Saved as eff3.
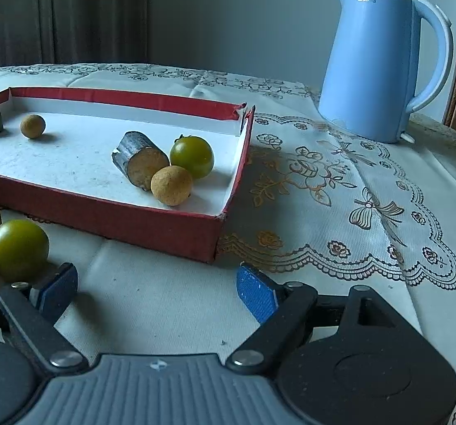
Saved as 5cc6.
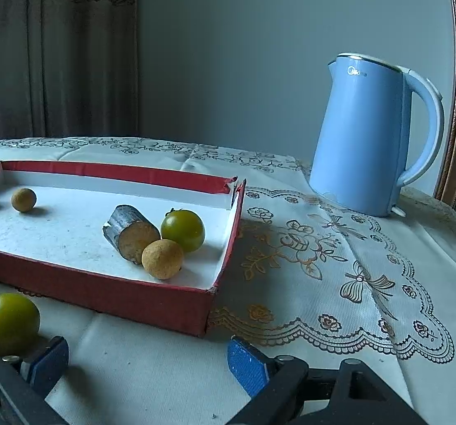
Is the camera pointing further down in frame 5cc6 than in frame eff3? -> no
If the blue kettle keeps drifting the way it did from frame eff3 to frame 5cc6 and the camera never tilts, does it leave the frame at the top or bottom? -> bottom
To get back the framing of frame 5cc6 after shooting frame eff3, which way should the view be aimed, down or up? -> up
